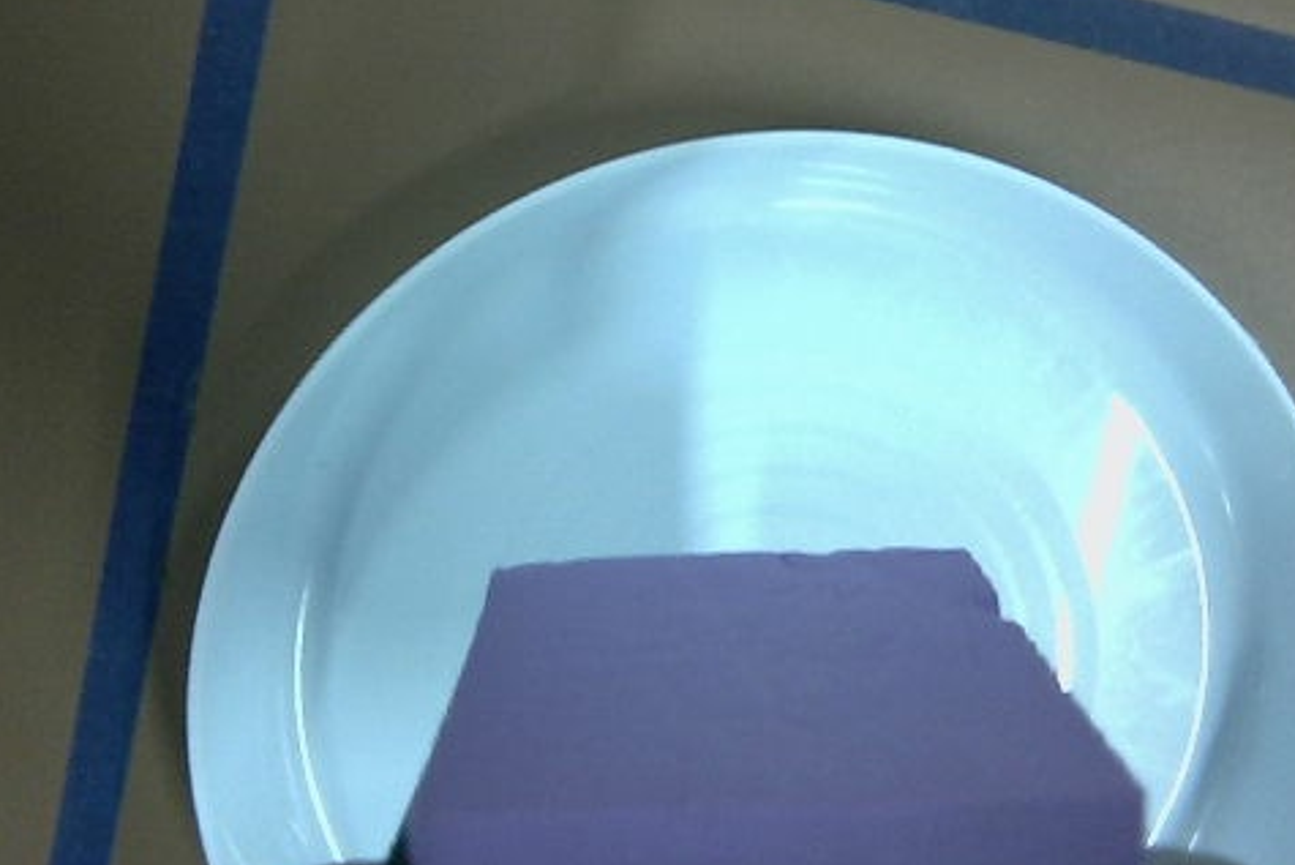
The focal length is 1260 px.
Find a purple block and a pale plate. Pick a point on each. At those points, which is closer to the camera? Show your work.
Purple block: at (715, 765), depth ≈ 11.3 cm
Pale plate: at (775, 336), depth ≈ 21.8 cm
Depths: 11.3 < 21.8
Closer to the camera: purple block
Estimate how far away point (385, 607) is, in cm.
22.0
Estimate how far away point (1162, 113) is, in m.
0.22
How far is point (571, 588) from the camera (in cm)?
15.4
